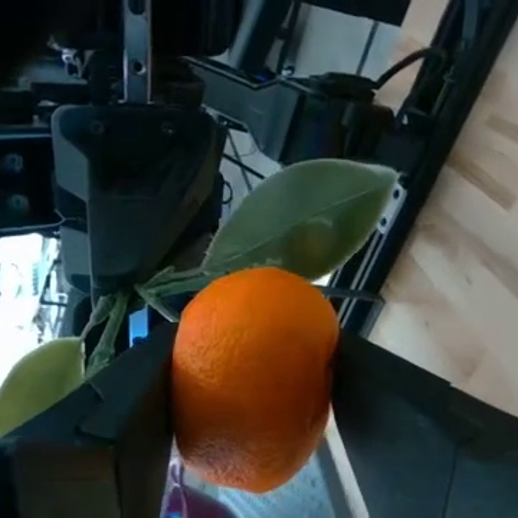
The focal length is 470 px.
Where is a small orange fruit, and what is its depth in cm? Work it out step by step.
Position in the image: (256, 337)
Edge pixels: (236, 486), (265, 268)
Size in the image = sqrt((265 - 236)**2 + (486 - 268)**2) = 220 px
Actual size ~ 4.2 cm
Depth = focal length * actual size / size in the image = 470 * 4.2 / 220 = 9.0 cm
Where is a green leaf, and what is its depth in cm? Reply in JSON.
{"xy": [304, 236], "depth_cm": 13.1}
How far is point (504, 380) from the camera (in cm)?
32.5
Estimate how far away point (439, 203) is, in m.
0.418
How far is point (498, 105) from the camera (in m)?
0.366
